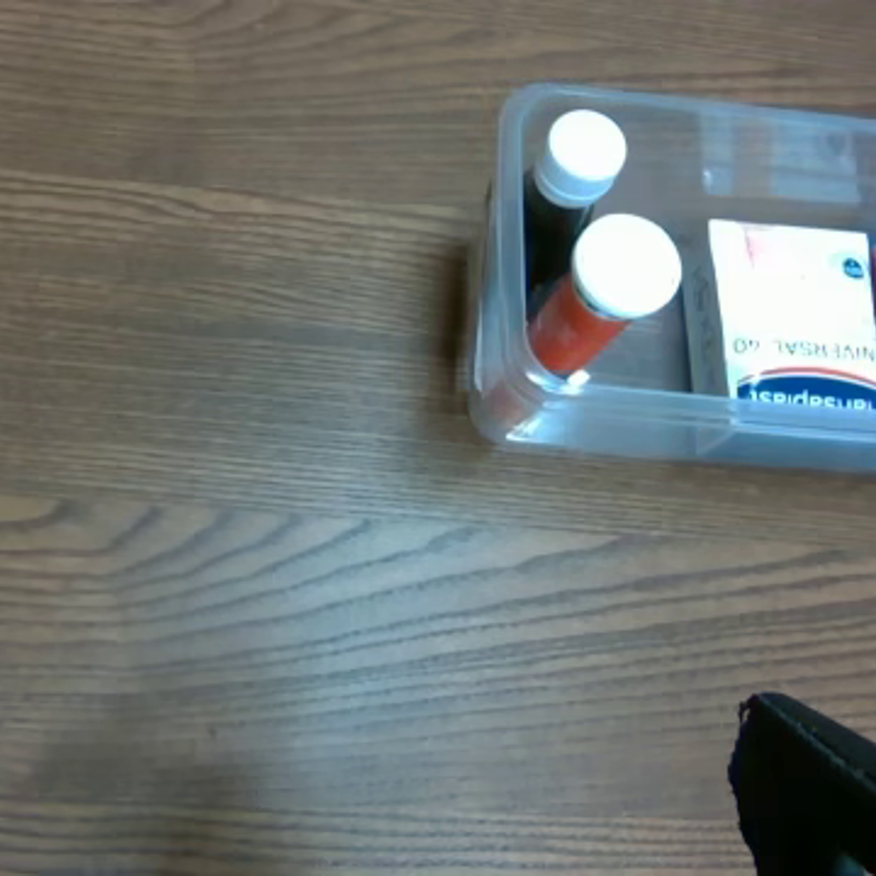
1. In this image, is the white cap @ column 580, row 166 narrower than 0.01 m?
No
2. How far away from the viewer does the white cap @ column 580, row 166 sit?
The distance between the lens and the white cap @ column 580, row 166 is 28.3 cm.
